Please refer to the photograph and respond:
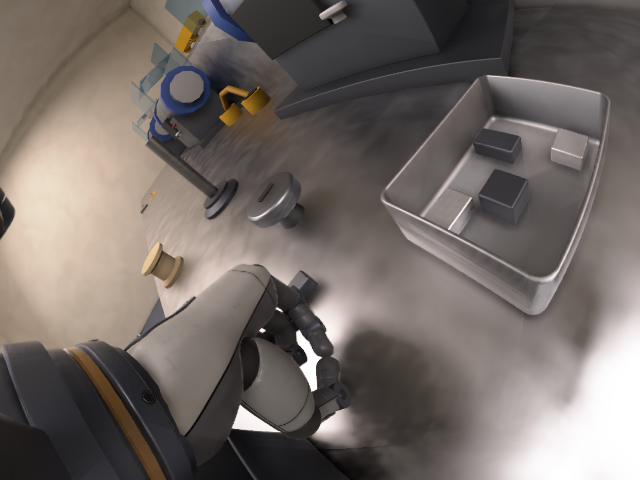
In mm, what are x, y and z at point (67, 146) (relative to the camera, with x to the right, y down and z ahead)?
(-3002, -1112, 2004)

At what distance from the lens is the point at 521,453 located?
0.076m

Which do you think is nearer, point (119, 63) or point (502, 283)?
point (502, 283)

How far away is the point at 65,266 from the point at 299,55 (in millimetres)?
3704

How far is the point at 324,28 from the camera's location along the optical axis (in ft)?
1.042

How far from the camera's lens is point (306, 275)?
0.733ft

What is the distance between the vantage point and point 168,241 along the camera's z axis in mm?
641

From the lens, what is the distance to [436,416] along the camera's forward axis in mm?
118

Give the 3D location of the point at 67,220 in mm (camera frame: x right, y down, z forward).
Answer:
(-3063, -237, 2190)

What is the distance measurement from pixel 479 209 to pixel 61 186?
3771mm

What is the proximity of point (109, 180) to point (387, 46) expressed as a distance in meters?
3.458

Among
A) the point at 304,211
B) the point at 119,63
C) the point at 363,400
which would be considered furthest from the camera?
the point at 119,63

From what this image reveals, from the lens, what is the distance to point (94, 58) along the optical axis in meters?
1.877

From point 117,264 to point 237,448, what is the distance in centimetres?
366.9

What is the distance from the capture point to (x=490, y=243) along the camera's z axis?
15.1 cm

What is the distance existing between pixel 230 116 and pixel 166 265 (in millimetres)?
808

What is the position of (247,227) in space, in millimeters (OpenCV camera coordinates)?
(-105, -18, 375)

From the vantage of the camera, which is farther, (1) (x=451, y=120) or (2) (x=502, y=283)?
(1) (x=451, y=120)

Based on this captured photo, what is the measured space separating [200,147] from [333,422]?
4.277ft

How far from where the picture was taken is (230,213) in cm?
44.7

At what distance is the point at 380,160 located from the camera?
27.3 cm

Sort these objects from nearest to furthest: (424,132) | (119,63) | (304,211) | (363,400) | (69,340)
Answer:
(363,400)
(424,132)
(304,211)
(119,63)
(69,340)

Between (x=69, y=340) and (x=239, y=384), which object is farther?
(x=69, y=340)
